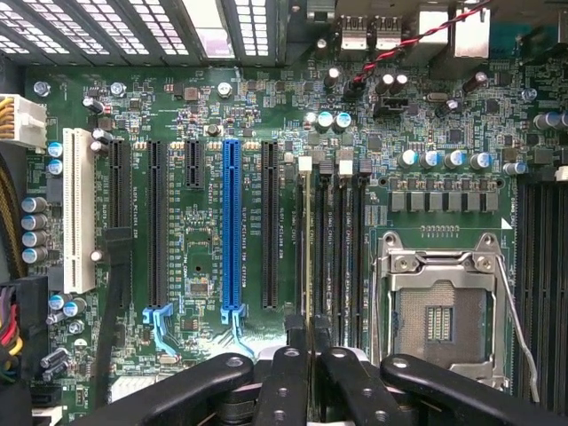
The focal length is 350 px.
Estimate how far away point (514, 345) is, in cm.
19.6
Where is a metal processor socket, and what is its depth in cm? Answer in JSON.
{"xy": [439, 311], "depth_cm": 19.4}
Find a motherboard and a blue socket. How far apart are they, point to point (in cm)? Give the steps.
Motherboard: at (204, 266), depth: about 19.5 cm
Blue socket: at (232, 222), depth: about 18.9 cm
Gap in the image plane: about 3.0 cm
Depth gap = 19.5 - 18.9 = 0.6 cm
Total distance = sqrt(gap in the image plane^2 + depth gap^2) = sqrt(3.0^2 + 0.6^2) = 3.1 cm
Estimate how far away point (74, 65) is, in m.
0.191
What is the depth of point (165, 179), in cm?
19.2
